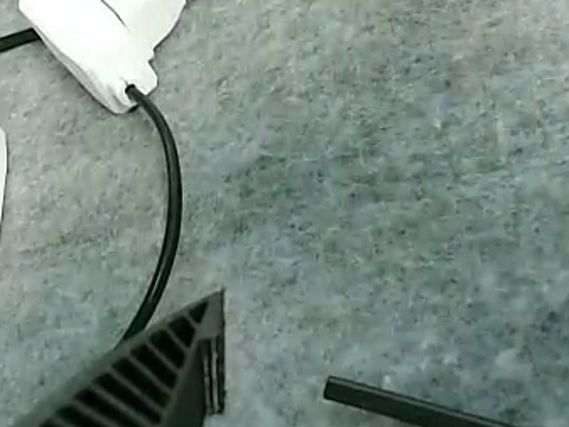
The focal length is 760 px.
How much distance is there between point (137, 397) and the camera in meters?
0.104

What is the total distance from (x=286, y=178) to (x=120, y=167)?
0.185 ft

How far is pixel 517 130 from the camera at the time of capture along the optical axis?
0.630ft

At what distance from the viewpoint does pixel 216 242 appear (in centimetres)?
20.8

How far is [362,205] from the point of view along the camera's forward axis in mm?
197

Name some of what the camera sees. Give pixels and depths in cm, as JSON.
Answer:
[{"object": "white plug", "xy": [162, 2], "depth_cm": 24.3}]

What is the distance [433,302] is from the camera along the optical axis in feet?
0.583

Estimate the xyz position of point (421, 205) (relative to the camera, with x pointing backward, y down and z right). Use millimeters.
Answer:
(-191, -2, 34)

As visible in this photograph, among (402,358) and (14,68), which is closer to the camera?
(402,358)

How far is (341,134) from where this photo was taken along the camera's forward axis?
210 millimetres

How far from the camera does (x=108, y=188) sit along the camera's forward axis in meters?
0.231

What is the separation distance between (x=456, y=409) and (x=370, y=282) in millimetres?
36

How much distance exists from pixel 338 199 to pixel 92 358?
0.078 meters

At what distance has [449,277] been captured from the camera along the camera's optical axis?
0.588ft

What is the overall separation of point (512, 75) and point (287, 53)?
0.067 metres

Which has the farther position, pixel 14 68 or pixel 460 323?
pixel 14 68

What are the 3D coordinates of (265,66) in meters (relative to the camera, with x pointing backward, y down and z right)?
(-0.233, -0.045, -0.006)

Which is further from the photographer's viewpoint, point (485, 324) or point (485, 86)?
point (485, 86)
